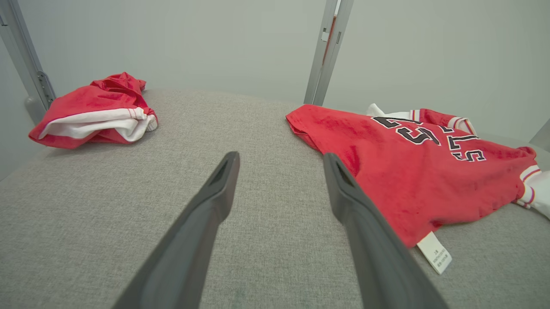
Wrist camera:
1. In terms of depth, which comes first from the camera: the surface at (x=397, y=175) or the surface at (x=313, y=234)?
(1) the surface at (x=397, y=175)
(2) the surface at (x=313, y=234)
(2) the surface at (x=313, y=234)
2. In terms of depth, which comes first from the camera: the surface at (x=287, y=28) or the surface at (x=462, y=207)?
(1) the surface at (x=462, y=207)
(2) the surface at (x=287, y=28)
(1) the surface at (x=462, y=207)
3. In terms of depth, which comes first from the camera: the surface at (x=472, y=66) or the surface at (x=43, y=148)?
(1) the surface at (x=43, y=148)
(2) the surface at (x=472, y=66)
(1) the surface at (x=43, y=148)
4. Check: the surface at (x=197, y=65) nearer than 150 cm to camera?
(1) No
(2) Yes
(2) Yes
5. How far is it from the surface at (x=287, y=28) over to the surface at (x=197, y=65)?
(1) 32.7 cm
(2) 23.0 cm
(1) 32.7 cm
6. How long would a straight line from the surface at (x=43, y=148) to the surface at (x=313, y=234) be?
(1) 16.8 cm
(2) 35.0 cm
(2) 35.0 cm
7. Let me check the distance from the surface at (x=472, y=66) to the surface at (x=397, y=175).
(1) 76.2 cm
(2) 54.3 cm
(1) 76.2 cm
